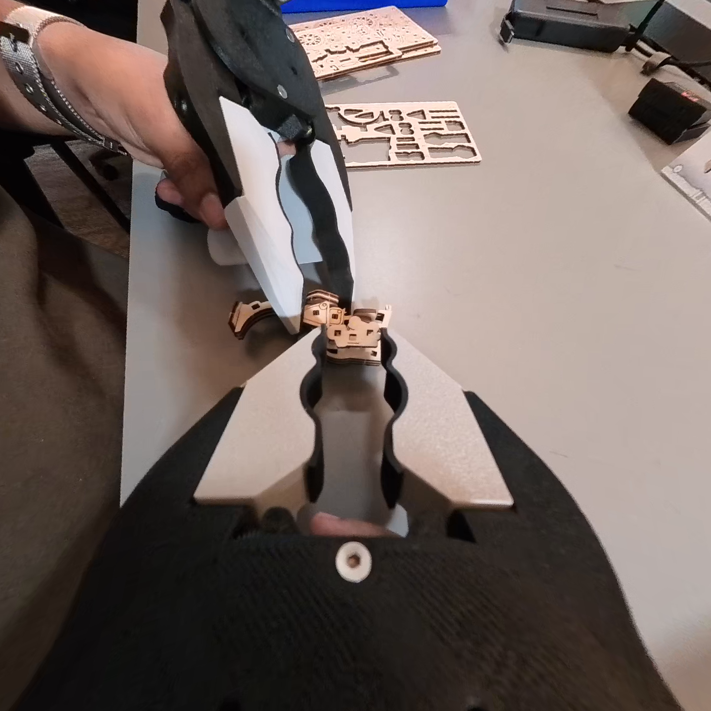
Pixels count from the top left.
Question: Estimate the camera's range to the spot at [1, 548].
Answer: Approximately 12.0 centimeters.

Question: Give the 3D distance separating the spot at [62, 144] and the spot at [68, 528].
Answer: Approximately 90.2 centimeters.

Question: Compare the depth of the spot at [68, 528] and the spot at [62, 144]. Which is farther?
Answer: The spot at [62, 144].

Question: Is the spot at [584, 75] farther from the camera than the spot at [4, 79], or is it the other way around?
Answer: The spot at [584, 75].

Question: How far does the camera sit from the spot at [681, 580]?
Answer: Approximately 13.7 centimeters.

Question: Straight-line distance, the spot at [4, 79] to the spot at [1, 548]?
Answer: Approximately 25.0 centimeters.

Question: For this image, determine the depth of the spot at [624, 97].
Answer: Approximately 31.0 centimeters.

